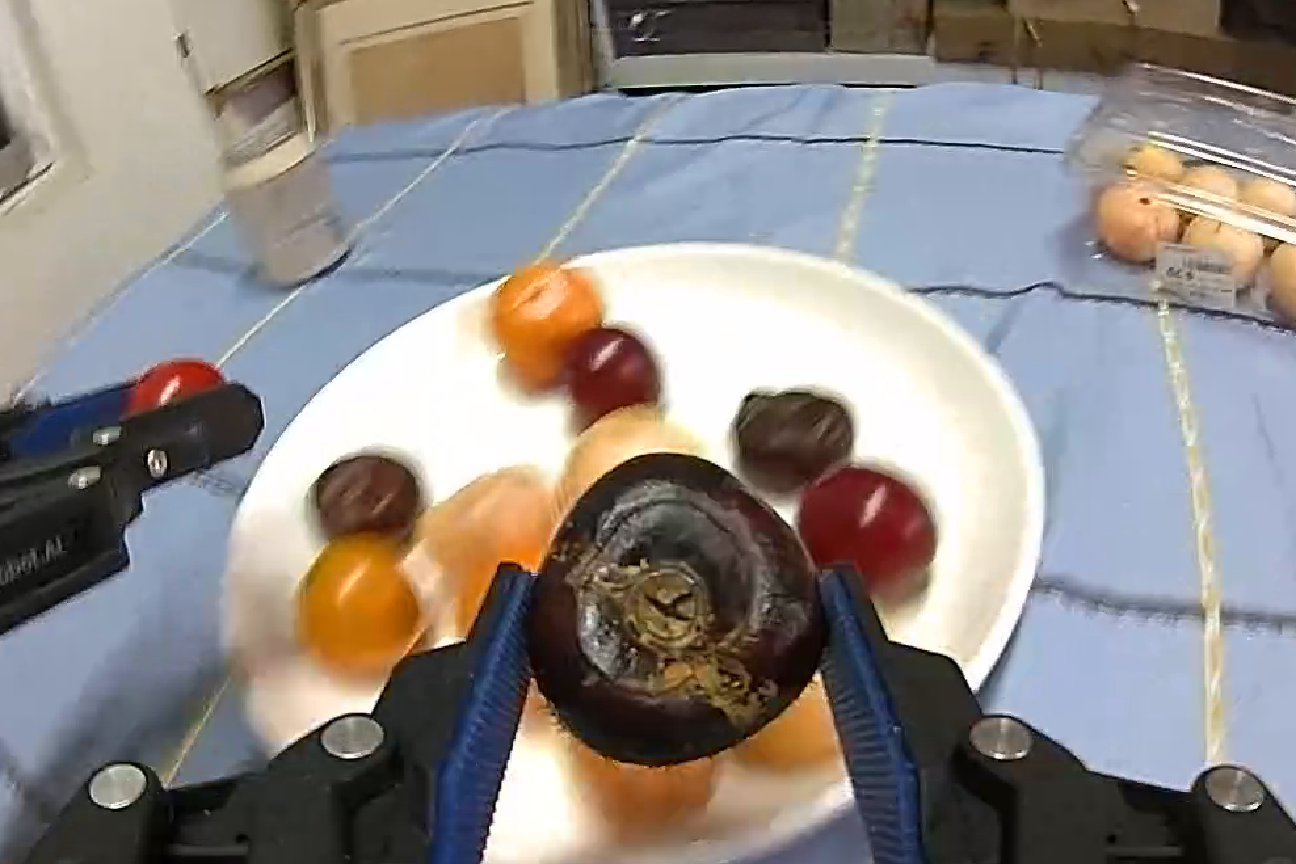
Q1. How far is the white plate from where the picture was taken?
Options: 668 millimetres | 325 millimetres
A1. 325 millimetres

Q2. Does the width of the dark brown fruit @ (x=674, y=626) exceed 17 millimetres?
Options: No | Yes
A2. Yes

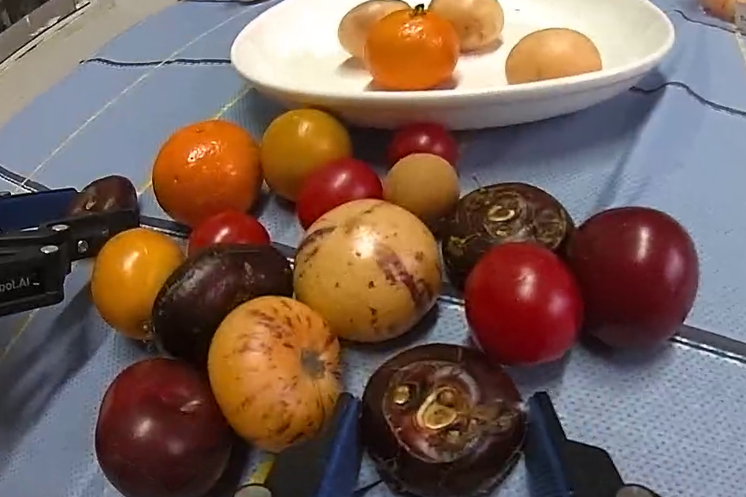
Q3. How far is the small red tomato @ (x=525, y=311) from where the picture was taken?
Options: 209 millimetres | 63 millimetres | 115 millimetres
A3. 115 millimetres

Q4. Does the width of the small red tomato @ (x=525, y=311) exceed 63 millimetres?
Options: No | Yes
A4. No

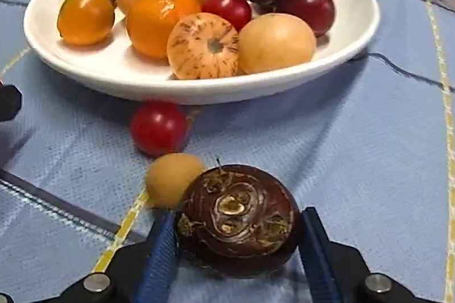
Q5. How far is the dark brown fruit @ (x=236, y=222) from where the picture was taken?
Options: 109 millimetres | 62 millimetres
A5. 109 millimetres

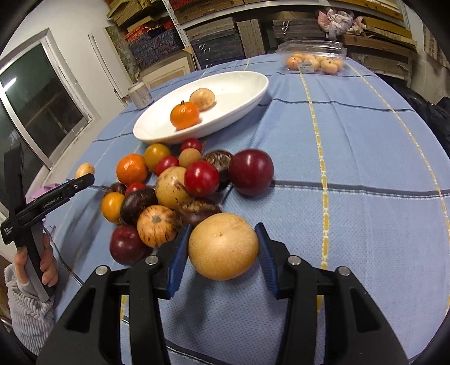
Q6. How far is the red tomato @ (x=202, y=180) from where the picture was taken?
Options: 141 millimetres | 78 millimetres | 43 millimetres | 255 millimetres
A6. 141 millimetres

